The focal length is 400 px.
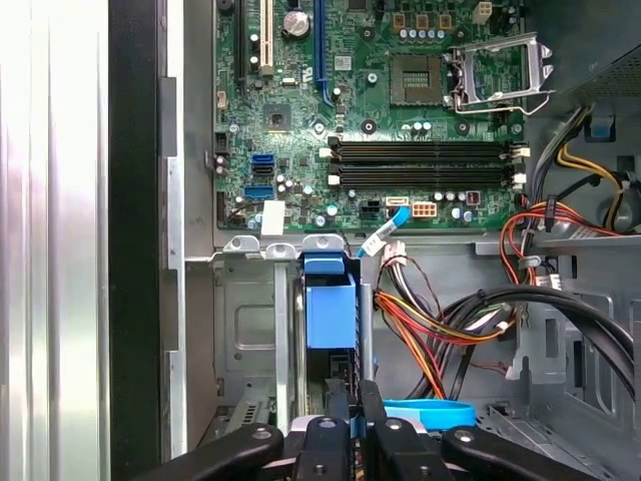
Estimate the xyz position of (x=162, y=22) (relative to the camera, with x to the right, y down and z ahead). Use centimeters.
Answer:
(-6.3, -8.8, 15.5)

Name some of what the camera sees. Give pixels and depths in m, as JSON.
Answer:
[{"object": "disk", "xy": [332, 312], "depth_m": 0.168}]

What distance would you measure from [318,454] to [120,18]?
16.7cm

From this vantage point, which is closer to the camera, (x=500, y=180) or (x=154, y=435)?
(x=154, y=435)

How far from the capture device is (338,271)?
16.6 centimetres

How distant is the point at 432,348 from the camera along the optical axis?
0.874 ft

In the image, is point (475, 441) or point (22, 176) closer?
point (475, 441)

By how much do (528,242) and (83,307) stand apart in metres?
0.356

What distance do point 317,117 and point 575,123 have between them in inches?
7.80

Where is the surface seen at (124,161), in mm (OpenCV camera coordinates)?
(-75, -32, 150)

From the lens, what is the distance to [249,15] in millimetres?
308

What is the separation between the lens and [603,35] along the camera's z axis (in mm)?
242

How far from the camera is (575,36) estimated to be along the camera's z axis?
26.6 centimetres

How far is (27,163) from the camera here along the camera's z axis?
0.319 metres

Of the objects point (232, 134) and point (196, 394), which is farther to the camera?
point (232, 134)

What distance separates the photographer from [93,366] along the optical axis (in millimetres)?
320

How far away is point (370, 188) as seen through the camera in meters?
0.310

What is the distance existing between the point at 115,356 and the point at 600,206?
36.6cm
